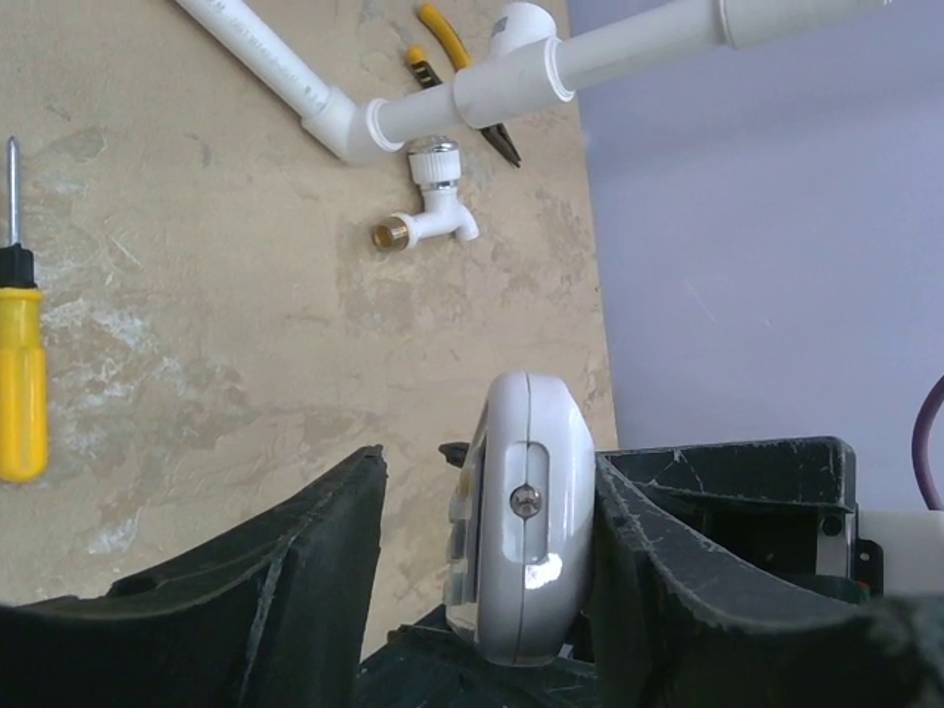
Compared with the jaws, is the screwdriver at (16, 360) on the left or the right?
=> It's left for the screwdriver at (16, 360).
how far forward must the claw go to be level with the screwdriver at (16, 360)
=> 9.5 cm along the approach axis.
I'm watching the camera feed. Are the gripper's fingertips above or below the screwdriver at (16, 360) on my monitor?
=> The gripper's fingertips appear below the screwdriver at (16, 360) in the picture.
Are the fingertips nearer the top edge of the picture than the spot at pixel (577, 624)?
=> Yes.
